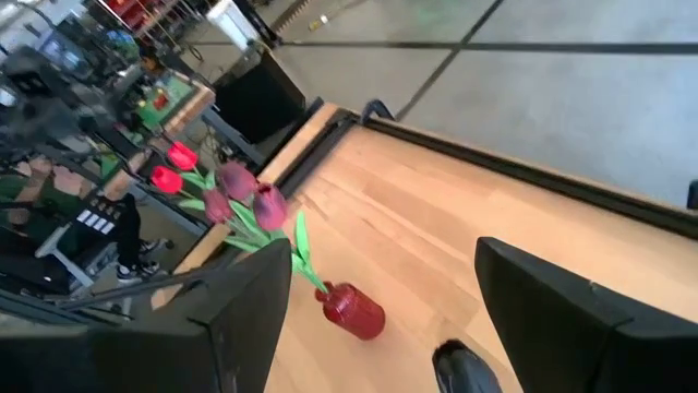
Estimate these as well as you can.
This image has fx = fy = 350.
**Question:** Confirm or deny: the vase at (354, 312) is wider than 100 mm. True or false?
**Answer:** False.

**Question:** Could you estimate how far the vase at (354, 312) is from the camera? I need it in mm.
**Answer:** 490

